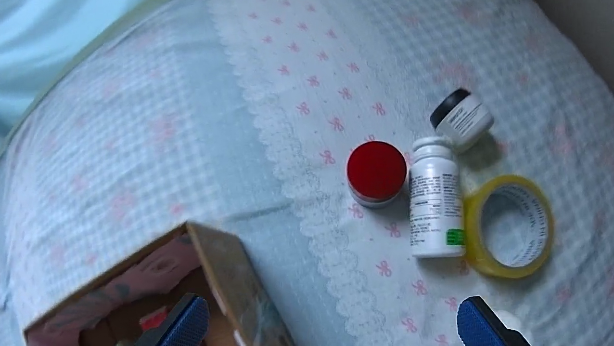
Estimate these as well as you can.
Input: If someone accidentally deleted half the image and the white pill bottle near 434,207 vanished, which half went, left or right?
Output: Right
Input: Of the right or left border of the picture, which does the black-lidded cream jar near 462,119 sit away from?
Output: Left
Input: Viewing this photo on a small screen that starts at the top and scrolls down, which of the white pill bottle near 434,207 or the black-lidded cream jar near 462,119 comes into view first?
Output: The black-lidded cream jar
